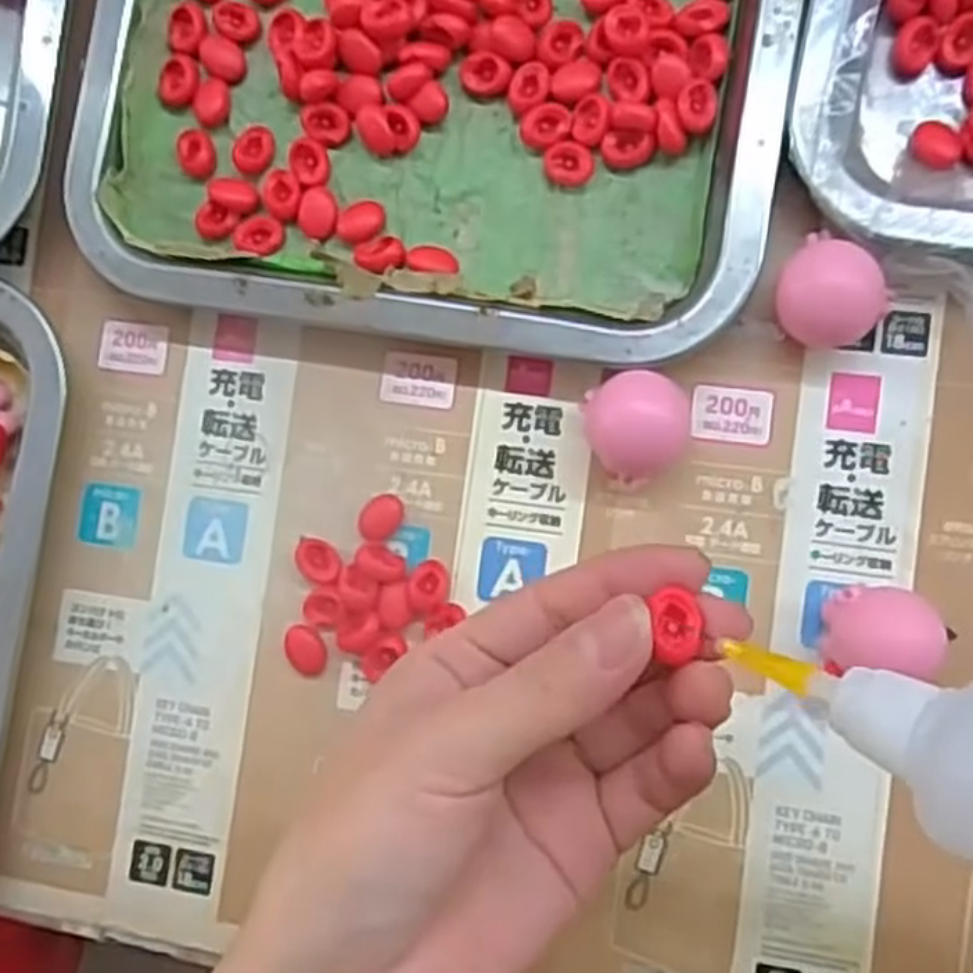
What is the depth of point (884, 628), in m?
0.269
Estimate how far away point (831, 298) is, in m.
0.277
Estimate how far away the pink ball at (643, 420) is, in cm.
29.1
